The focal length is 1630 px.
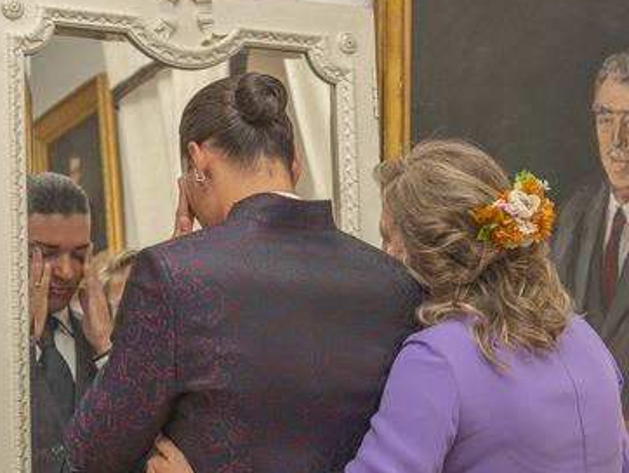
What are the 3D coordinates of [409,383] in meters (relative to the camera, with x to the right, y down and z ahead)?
(0.16, 0.25, 2.82)

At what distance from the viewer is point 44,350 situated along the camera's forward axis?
3.72 m

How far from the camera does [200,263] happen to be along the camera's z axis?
2.76m

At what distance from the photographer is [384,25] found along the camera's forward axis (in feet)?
14.0

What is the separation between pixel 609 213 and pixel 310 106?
1026mm

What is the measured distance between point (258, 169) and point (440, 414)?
21.8 inches

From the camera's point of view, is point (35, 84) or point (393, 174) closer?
point (393, 174)

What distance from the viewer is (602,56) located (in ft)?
15.1

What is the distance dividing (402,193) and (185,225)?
27.7 inches

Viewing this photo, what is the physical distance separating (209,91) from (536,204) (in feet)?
2.06

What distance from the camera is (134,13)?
3.90 m

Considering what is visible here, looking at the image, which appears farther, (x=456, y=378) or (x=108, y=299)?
(x=108, y=299)

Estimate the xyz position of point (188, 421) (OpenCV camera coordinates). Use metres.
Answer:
(-0.22, 0.32, 2.81)

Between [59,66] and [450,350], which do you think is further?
[59,66]

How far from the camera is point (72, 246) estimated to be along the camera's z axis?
3776mm

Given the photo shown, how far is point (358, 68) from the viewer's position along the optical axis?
4.16 m

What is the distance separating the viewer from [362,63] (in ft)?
13.7

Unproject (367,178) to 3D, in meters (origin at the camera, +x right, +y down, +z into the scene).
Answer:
(0.13, -0.15, 4.12)

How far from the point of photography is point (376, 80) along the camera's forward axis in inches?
166

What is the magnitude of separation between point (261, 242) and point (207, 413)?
0.31 meters

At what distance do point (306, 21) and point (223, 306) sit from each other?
152 centimetres
